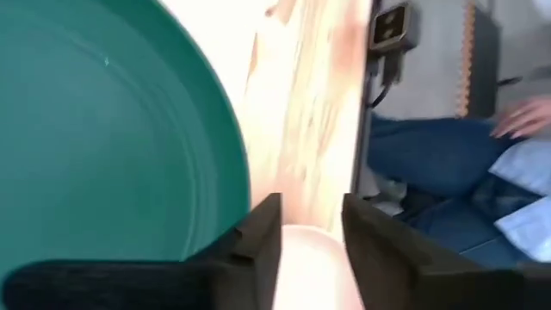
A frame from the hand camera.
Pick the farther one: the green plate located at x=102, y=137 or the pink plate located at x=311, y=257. the pink plate
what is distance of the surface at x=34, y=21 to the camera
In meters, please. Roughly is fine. approx. 0.16 meters
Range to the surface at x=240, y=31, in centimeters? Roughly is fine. approx. 24 centimeters
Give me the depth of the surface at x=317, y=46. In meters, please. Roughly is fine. approx. 0.29 meters
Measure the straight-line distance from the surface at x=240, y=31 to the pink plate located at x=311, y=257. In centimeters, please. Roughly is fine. approx. 21 centimeters
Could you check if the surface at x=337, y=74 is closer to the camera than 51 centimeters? yep
